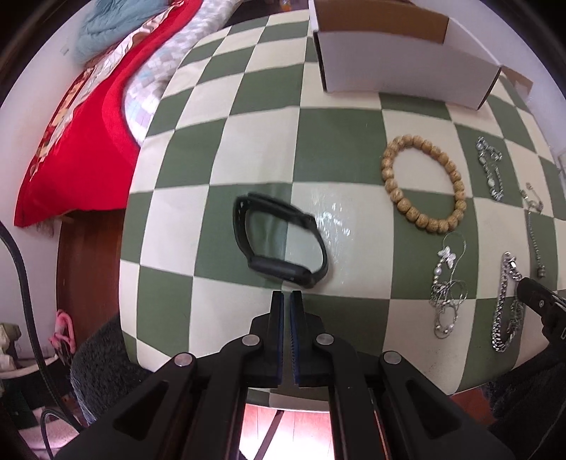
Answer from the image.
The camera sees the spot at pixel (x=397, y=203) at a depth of 13.4 cm.
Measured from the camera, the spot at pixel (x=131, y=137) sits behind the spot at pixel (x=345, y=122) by 11.8 cm.
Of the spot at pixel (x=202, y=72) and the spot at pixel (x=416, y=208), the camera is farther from the spot at pixel (x=202, y=72).
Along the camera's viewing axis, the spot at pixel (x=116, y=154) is 29.5 cm out.
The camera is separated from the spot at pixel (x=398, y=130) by 14.5 cm.
